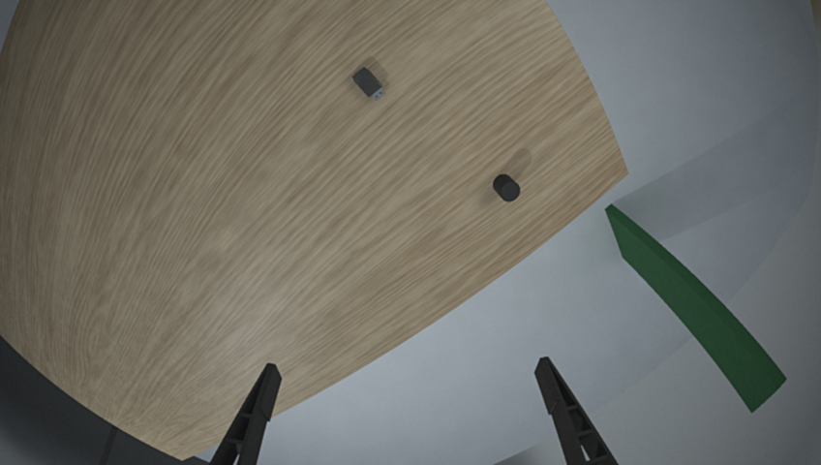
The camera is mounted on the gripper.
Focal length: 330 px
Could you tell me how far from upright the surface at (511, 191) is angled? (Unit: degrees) 90
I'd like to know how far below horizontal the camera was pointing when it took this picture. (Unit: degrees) 58
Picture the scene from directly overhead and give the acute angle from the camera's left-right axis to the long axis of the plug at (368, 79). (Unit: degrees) 51
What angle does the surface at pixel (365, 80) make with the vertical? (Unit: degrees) 90
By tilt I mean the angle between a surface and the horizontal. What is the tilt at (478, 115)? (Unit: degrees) 0
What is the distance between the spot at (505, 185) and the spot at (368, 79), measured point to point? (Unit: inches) 8.2
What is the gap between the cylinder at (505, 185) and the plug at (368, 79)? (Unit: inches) 7.1
